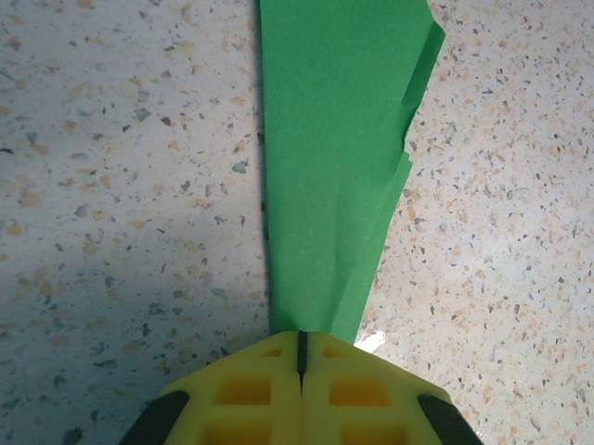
Prompt: What is the distance between the camera and the point at [244, 25] in meters? Reply in plain English.
Response: Approximately 0.098 m.

Prompt: What is the distance between the camera and the point at [400, 151] in meters? Reply in plain English.
Response: Approximately 0.111 m.

Prompt: What is the distance between the camera and the point at [557, 131] in meters? Reply in plain English.
Response: Approximately 0.143 m.

Prompt: What is the distance between the camera and the point at [524, 327] in meters? Reply in plain English.
Response: Approximately 0.127 m.

Prompt: What is the distance between the camera and the point at [325, 173] in meters? Reply in plain English.
Response: Approximately 0.100 m.

Prompt: What is the distance between the camera and the point at [572, 272] in meters? Reply in plain English.
Response: Approximately 0.139 m.

Prompt: Judge whether the point at [338, 377] lies more than 0.2 m away from the camera. Return a boolean.
Response: False

